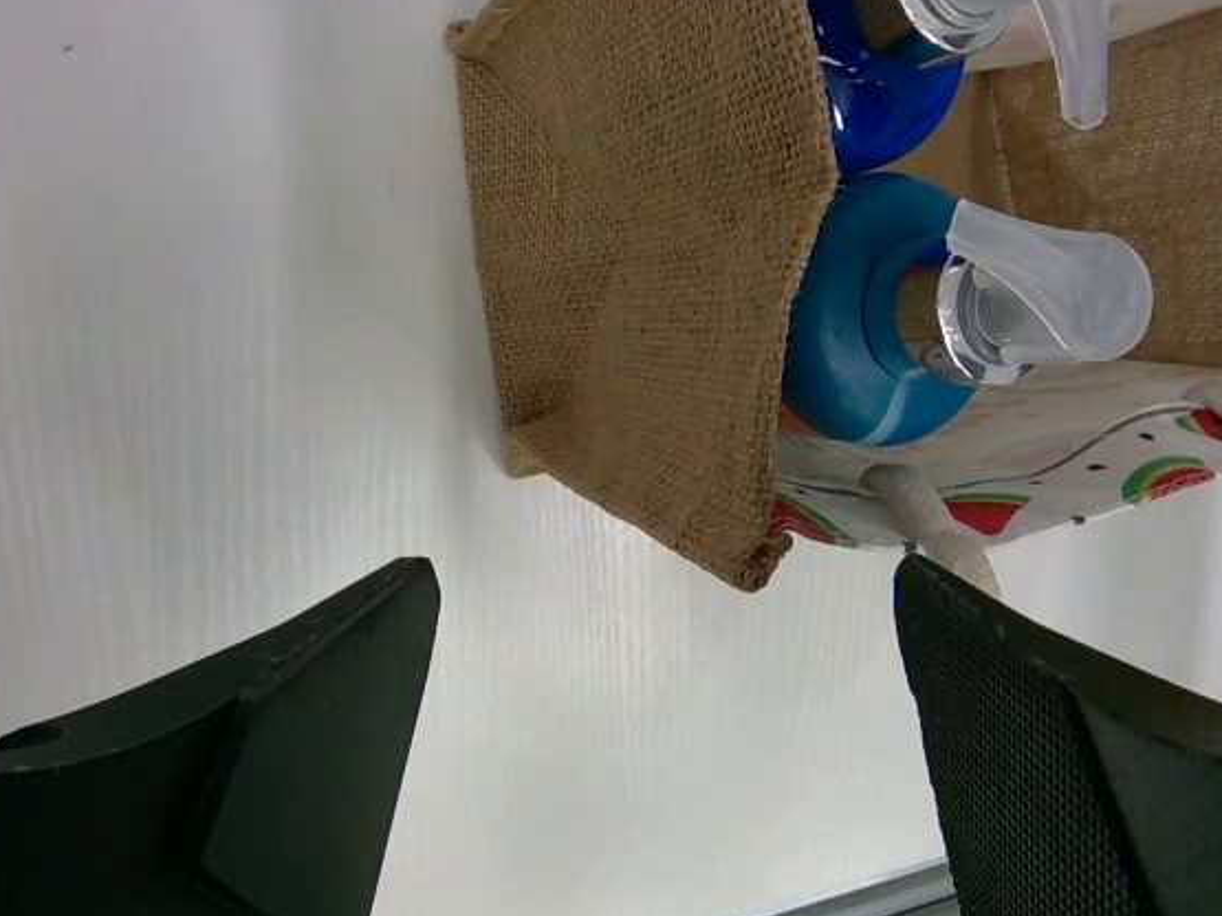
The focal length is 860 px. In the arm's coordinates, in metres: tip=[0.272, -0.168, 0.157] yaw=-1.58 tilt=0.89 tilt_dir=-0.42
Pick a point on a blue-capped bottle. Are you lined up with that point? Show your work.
Blue-capped bottle: at (1029, 291)
Going straight down, the gripper lands at: (466, 496)
Offset right in the picture ≈ 0.043 m
Offset up in the picture ≈ 0.046 m
Picture right, in the arm's axes = (cos(yaw), sin(yaw)) = (cos(-1.58), sin(-1.58)) = (-0.009, -1.000)
Picture up, in the arm's axes = (-sin(yaw), cos(yaw)) = (1.000, -0.009)
Move = offset right · picture right + offset up · picture up = 0.043 · (-0.009, -1.000) + 0.046 · (1.000, -0.009) = (0.046, -0.043) m
New position = tip + move = (0.272, -0.168) + (0.046, -0.043) = (0.318, -0.211) m
Length of the move = √(0.046² + (-0.043)²) = 0.063 m
Lined up (within 0.02 m)? 0.063 ≥ 0.02, so no
